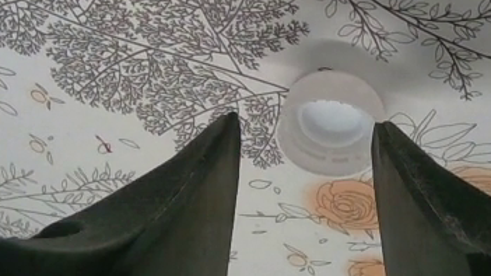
| fingertips to the small white bottle cap | 2 cm |
